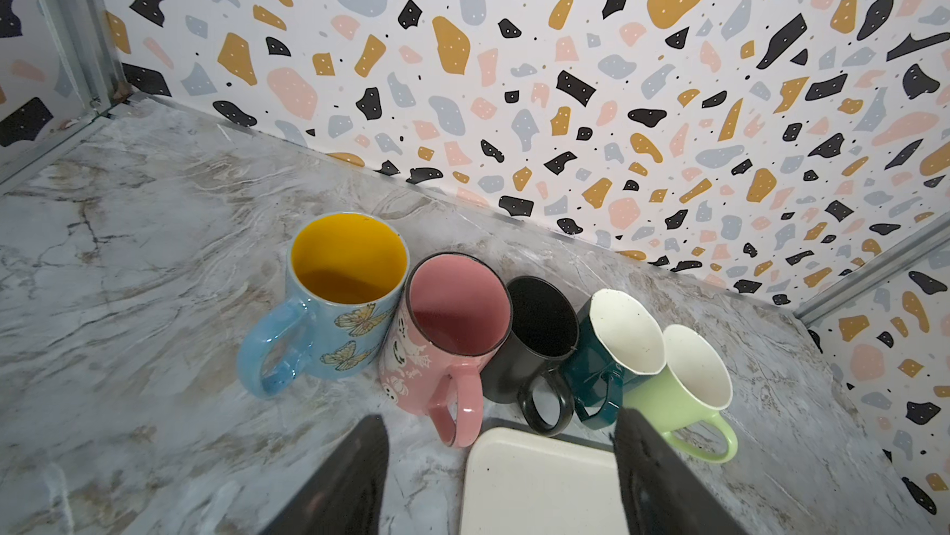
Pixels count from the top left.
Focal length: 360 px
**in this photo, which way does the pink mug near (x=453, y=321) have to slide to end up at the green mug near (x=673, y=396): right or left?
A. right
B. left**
A

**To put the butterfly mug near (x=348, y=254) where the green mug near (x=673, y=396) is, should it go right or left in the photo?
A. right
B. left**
A

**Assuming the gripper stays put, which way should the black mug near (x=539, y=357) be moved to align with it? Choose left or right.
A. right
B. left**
B

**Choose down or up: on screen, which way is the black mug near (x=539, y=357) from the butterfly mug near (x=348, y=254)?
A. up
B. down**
B

